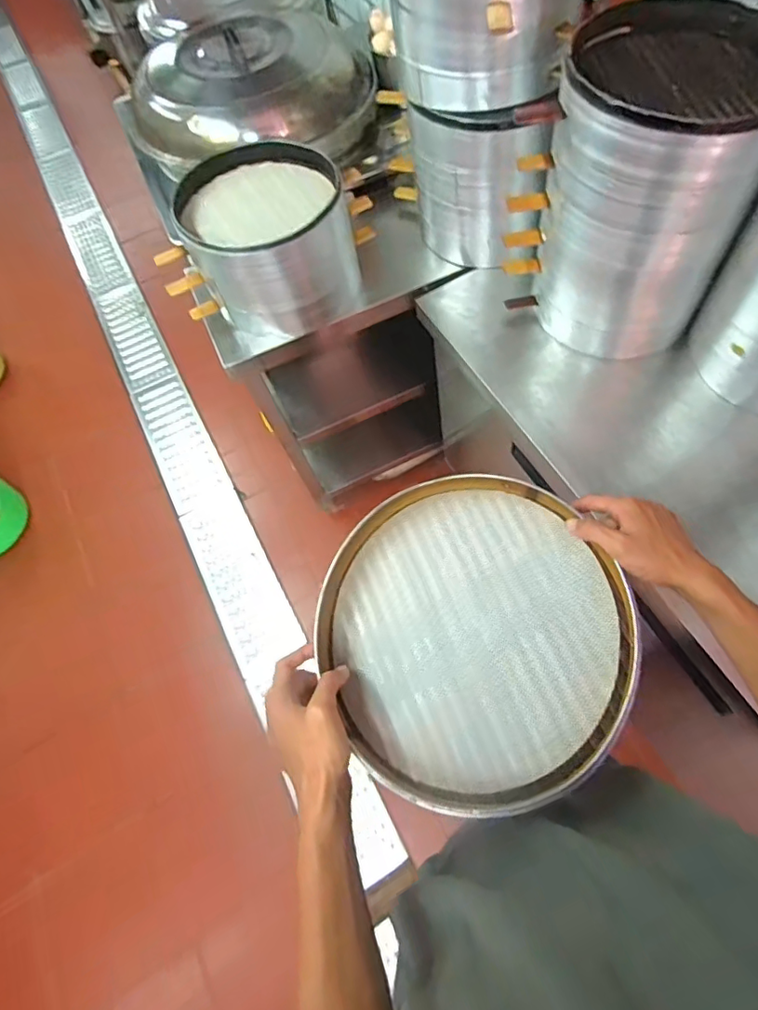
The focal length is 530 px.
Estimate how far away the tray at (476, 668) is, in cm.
48.8
